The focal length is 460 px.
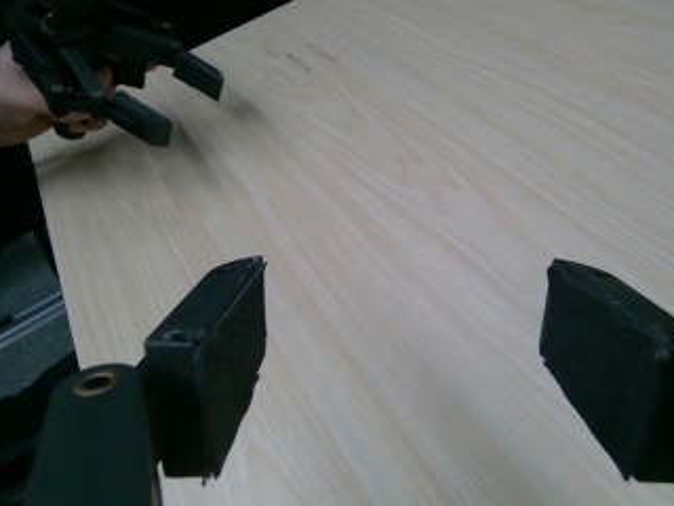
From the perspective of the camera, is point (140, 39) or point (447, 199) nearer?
point (447, 199)

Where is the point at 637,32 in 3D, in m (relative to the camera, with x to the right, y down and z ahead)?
(0.246, -0.180, 0.360)

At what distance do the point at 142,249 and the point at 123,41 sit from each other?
0.526 feet

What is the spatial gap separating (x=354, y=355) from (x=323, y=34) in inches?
14.51

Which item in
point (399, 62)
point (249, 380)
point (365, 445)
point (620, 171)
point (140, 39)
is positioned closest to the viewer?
point (249, 380)

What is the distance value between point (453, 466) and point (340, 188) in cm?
19.6

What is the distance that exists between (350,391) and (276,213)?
0.145m

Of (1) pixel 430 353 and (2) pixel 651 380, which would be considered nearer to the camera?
(2) pixel 651 380

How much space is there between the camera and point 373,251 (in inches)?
11.20

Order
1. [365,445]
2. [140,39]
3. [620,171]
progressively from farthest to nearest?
1. [140,39]
2. [620,171]
3. [365,445]

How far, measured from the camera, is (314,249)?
0.297 m

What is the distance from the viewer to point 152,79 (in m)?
0.506

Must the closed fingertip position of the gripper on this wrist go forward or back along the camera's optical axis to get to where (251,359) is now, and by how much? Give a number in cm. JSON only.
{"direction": "back", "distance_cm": 2.2}

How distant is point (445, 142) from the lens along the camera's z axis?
0.331m

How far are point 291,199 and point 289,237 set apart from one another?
3.7cm

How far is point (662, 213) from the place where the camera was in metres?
0.251

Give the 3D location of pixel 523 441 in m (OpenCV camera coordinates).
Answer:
(0.083, 0.083, 0.198)

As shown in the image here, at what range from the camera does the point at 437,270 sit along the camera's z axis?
26.4cm

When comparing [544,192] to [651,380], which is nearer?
[651,380]

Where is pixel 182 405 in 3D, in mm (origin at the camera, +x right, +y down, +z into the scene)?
(-23, 23, 70)

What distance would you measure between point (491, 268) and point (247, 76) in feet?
1.071

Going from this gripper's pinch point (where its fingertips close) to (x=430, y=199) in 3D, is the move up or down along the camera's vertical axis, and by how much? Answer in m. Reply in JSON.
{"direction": "up", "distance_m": 0.042}

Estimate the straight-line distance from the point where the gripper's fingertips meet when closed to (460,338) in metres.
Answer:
0.138

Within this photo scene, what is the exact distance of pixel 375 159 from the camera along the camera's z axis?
33.8 cm

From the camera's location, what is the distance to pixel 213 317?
0.076m

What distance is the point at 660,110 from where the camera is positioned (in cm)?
30.0

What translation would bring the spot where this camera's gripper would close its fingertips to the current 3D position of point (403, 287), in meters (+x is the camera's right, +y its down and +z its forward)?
(0.024, 0.014, 0.151)
